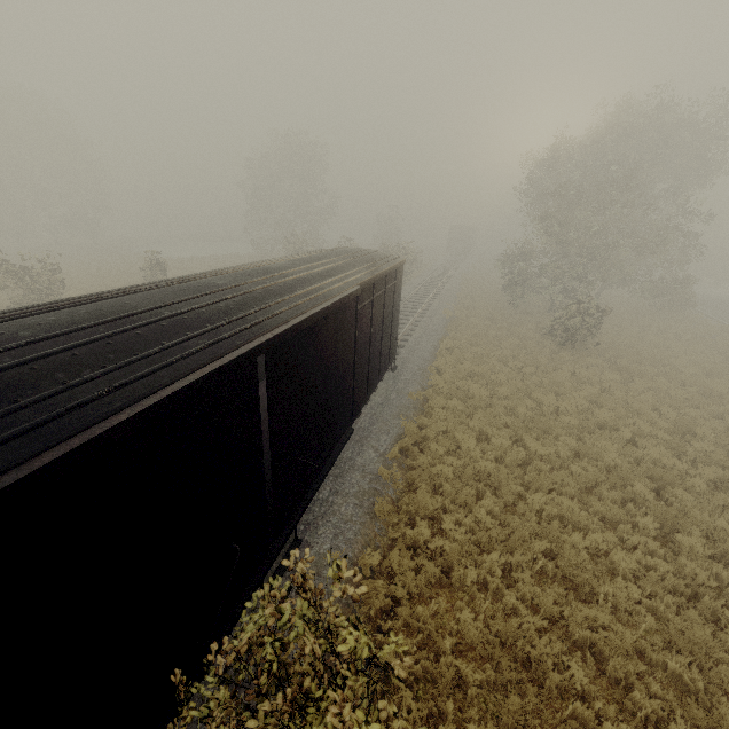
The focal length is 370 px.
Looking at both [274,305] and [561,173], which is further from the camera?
[561,173]

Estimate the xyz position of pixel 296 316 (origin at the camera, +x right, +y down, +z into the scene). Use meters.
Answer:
(-0.99, -0.69, 5.33)

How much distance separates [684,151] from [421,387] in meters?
27.6

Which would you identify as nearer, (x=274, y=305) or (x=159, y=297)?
(x=159, y=297)

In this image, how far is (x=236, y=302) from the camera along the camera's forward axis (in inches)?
209

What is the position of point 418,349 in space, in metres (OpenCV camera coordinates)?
(2.81, -0.81, 18.86)

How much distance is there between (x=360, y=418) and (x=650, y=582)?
792 centimetres

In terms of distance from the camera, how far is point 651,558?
8.23m

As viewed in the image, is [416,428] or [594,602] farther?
[416,428]

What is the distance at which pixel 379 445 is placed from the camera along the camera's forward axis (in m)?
10.9

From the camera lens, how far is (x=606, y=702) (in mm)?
5793

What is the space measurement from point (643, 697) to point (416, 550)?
4.18 meters

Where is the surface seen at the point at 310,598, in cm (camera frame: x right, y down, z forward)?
(-40, 175, 274)

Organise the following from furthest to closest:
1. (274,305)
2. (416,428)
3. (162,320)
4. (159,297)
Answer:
(416,428), (274,305), (159,297), (162,320)

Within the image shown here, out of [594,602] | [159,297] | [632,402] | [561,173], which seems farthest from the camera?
[561,173]

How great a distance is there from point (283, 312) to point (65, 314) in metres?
2.50

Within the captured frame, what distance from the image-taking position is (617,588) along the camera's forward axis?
721cm

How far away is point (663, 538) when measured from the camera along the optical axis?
8.90 m

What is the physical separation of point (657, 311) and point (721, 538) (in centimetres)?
2818

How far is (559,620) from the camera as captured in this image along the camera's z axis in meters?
6.57

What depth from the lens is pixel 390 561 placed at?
7559 mm
